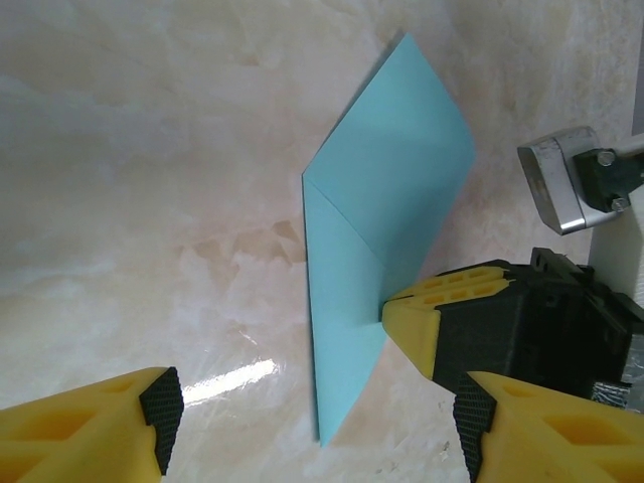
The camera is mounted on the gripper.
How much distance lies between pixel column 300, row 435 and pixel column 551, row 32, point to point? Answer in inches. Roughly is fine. The distance is about 15in.
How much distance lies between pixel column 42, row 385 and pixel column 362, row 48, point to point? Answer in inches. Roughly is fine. The distance is about 8in.
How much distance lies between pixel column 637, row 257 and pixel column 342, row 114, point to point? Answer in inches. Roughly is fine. The distance is about 5in.
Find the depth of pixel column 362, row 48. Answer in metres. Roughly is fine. Maybe 0.20m.
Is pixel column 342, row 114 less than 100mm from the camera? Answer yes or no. No
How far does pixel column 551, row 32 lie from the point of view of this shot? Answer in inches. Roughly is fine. The depth is 13in.
